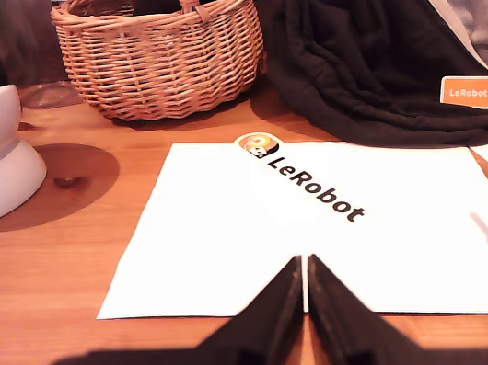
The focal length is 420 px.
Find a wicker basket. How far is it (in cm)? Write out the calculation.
Pixel: (160, 43)
Endpoints: (62, 53), (257, 12)
Apparent size = sqrt((257 - 62)**2 + (53 - 12)**2) = 199 px
Physical size ~ 21.0 cm
Depth = focal length * physical size / apparent size = 420 * 21.0 / 199 = 44.3 cm
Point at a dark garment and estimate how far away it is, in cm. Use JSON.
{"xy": [376, 52], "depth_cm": 46.6}
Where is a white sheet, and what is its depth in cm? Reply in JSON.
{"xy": [320, 227], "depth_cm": 32.6}
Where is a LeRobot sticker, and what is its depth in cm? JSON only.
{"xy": [259, 145], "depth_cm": 42.6}
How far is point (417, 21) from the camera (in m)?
0.456
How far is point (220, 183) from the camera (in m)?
0.375
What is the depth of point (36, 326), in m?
0.262
